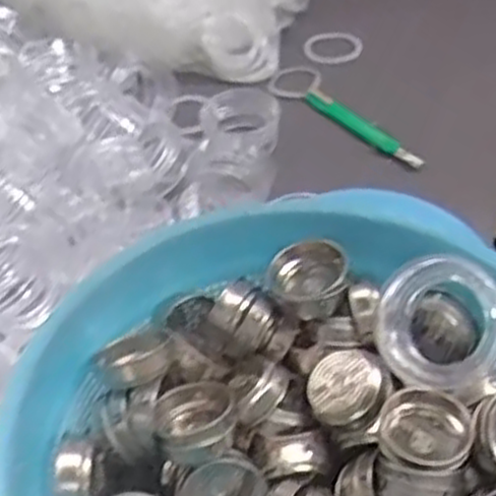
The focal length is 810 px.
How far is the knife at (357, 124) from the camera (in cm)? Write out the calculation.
Edges: (307, 92), (421, 166)
Physical span parallel to the image plane ≈ 12.0 cm
Span in the image = √((421 - 307)² + (166 - 92)²) = 136 px
Distance = focal length · physical span / span in the image = 810 · 12.0 / 136 = 71.5 cm
